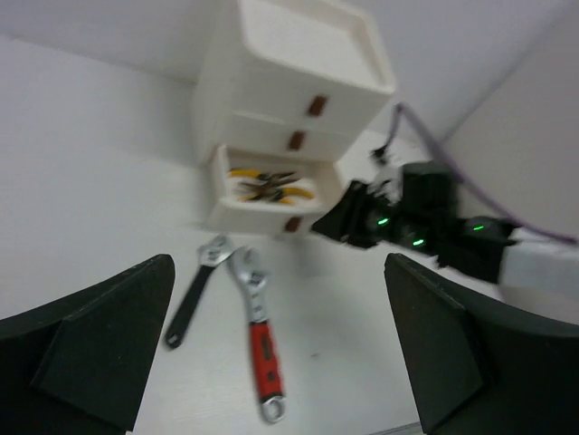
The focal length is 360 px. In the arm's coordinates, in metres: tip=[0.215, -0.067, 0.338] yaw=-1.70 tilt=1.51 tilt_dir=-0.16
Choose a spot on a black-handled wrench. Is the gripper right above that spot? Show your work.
Black-handled wrench: at (213, 253)
Going straight down, the gripper lands at: (157, 396)
Gap right in the image ~ 0.040 m
Gap up in the image ~ 0.201 m
Image right, in the arm's axes = (cos(yaw), sin(yaw)) = (cos(-1.70), sin(-1.70)) = (-0.129, -0.992)
Image up, in the arm's axes = (-sin(yaw), cos(yaw)) = (0.992, -0.129)
Move = gap right * image right + gap up * image up = 0.040 * (-0.129, -0.992) + 0.201 * (0.992, -0.129) = (0.194, -0.066) m
New position = tip + move = (0.215, -0.067) + (0.194, -0.066) = (0.409, -0.133) m
Length of the move = sqrt(0.194**2 + (-0.066)**2) = 0.205 m
Lined up (within 0.02 m)? 0.205 >= 0.02, so no
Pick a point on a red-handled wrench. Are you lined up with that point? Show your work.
Red-handled wrench: at (246, 269)
Going straight down, the gripper lands at: (157, 396)
Gap right in the image ~ 0.092 m
Gap up in the image ~ 0.183 m
Image right, in the arm's axes = (cos(yaw), sin(yaw)) = (cos(-1.70), sin(-1.70)) = (-0.129, -0.992)
Image up, in the arm's axes = (-sin(yaw), cos(yaw)) = (0.992, -0.129)
Move = gap right * image right + gap up * image up = 0.092 * (-0.129, -0.992) + 0.183 * (0.992, -0.129) = (0.170, -0.115) m
New position = tip + move = (0.215, -0.067) + (0.170, -0.115) = (0.385, -0.182) m
Length of the move = sqrt(0.170**2 + (-0.115)**2) = 0.205 m
Lined up (within 0.02 m)? 0.205 >= 0.02, so no
